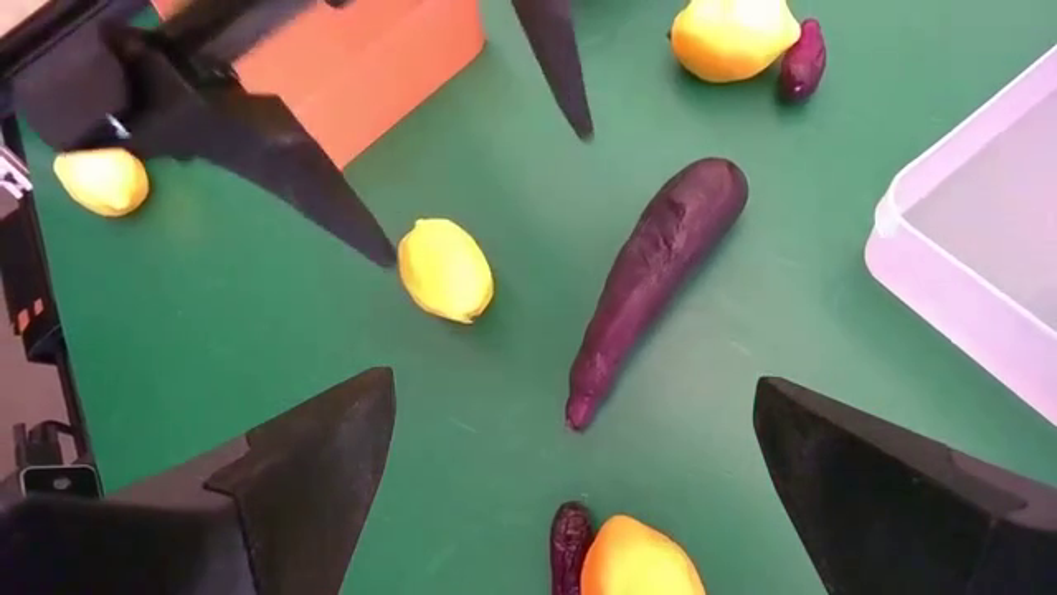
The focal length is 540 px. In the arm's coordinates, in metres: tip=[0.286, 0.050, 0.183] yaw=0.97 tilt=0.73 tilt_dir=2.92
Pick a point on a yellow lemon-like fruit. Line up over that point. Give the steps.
Yellow lemon-like fruit: pixel (446, 273)
Going straight down, the gripper lands at: (662, 440)
Offset right in the picture: about -0.107 m
Offset up in the picture: about 0.088 m
Picture right, in the arm's axes = (cos(yaw), sin(yaw)) = (cos(0.97), sin(0.97)) = (0.565, 0.825)
Picture up, in the arm's axes = (-sin(yaw), cos(yaw)) = (-0.825, 0.565)
Move = offset right * picture right + offset up * picture up = -0.107 * (0.565, 0.825) + 0.088 * (-0.825, 0.565) = (-0.133, -0.039) m
New position = tip + move = (0.286, 0.050) + (-0.133, -0.039) = (0.153, 0.011) m
Length of the move = sqrt((-0.133)^2 + (-0.039)^2) = 0.139 m
Lined up before moving (within 0.02 m)? 0.139 >= 0.02, so no
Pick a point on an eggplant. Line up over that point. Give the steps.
Eggplant: pixel (696, 207)
Going straight down, the gripper lands at: (662, 440)
Offset right in the picture: about 0.027 m
Offset up in the picture: about 0.114 m
Picture right, in the arm's axes = (cos(yaw), sin(yaw)) = (cos(0.97), sin(0.97)) = (0.565, 0.825)
Picture up, in the arm's axes = (-sin(yaw), cos(yaw)) = (-0.825, 0.565)
Move = offset right * picture right + offset up * picture up = 0.027 * (0.565, 0.825) + 0.114 * (-0.825, 0.565) = (-0.079, 0.087) m
New position = tip + move = (0.286, 0.050) + (-0.079, 0.087) = (0.207, 0.137) m
Length of the move = sqrt((-0.079)^2 + 0.087^2) = 0.118 m
Lined up before moving (within 0.02 m)? 0.118 >= 0.02, so no
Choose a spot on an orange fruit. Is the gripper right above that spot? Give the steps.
Orange fruit: pixel (636, 562)
Going straight down, the gripper lands at: (662, 440)
Offset right in the picture: about -0.010 m
Offset up in the picture: about -0.053 m
Picture right, in the arm's axes = (cos(yaw), sin(yaw)) = (cos(0.97), sin(0.97)) = (0.565, 0.825)
Picture up, in the arm's axes = (-sin(yaw), cos(yaw)) = (-0.825, 0.565)
Move = offset right * picture right + offset up * picture up = -0.010 * (0.565, 0.825) + (-0.053) * (-0.825, 0.565) = (0.038, -0.038) m
New position = tip + move = (0.286, 0.050) + (0.038, -0.038) = (0.324, 0.012) m
Length of the move = sqrt(0.038^2 + (-0.038)^2) = 0.054 m
Lined up (within 0.02 m)? 0.054 >= 0.02, so no
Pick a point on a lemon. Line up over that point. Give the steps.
Lemon: pixel (732, 33)
Going straight down, the gripper lands at: (662, 440)
Offset right in the picture: about 0.057 m
Offset up in the picture: about 0.220 m
Picture right, in the arm's axes = (cos(yaw), sin(yaw)) = (cos(0.97), sin(0.97)) = (0.565, 0.825)
Picture up, in the arm's axes = (-sin(yaw), cos(yaw)) = (-0.825, 0.565)
Move = offset right * picture right + offset up * picture up = 0.057 * (0.565, 0.825) + 0.220 * (-0.825, 0.565) = (-0.149, 0.171) m
New position = tip + move = (0.286, 0.050) + (-0.149, 0.171) = (0.137, 0.221) m
Length of the move = sqrt((-0.149)^2 + 0.171^2) = 0.227 m
Lined up before moving (within 0.02 m)? 0.227 >= 0.02, so no
